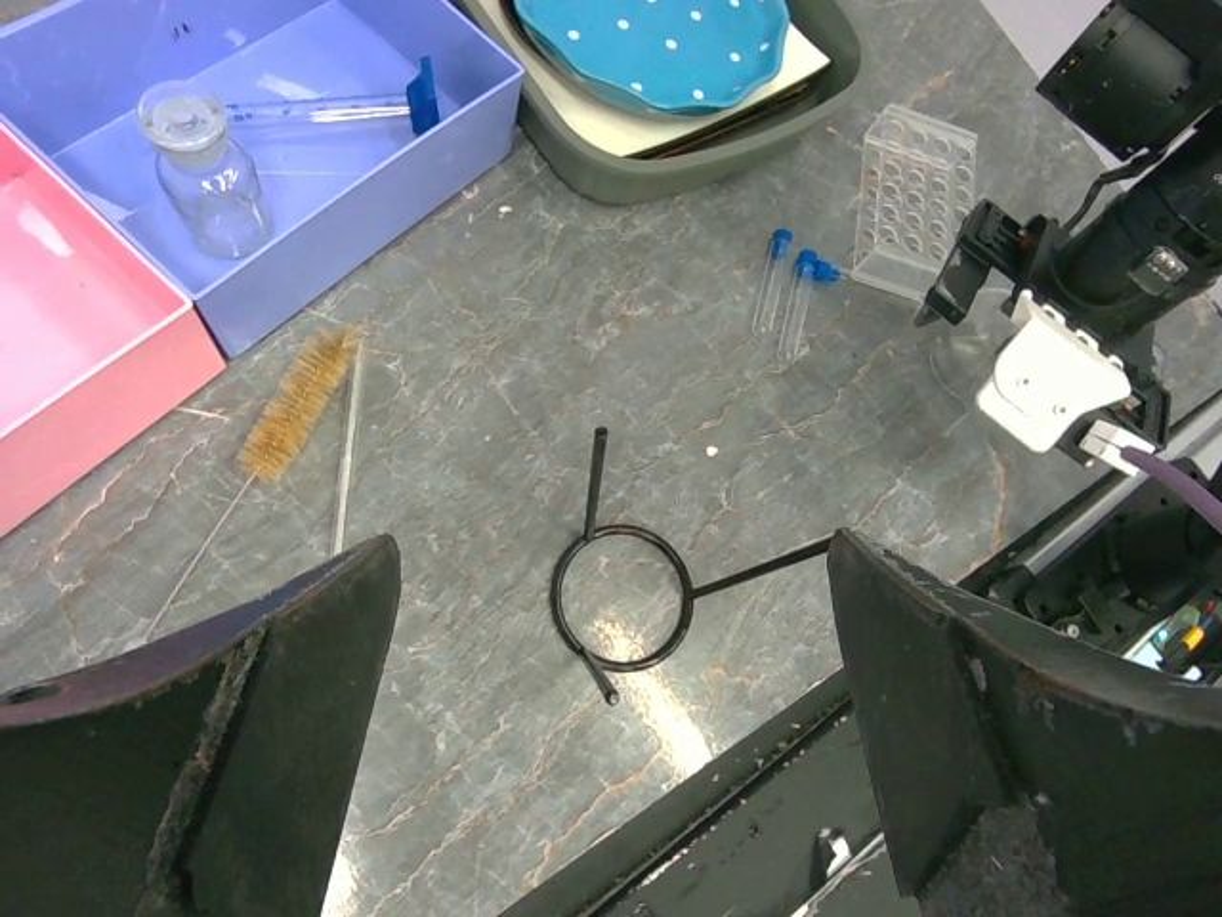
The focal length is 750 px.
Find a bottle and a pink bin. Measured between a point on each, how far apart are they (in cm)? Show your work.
Bottle: pixel (205, 172), depth ≈ 36.6 cm
Pink bin: pixel (90, 291), depth ≈ 40.0 cm
Offset across the image ≈ 9.5 cm
Depth offset = 40.0 − 36.6 = 3.4 cm
Straight-line distance = √(offset across the image² + depth offset²) = √(9.5² + 3.4²) = 10.1 cm
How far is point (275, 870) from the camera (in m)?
0.096
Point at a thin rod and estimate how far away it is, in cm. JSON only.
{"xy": [787, 558], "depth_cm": 45.2}
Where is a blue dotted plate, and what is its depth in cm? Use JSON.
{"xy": [663, 56], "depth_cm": 48.5}
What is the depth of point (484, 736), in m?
0.384
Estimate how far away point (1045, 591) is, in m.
0.480
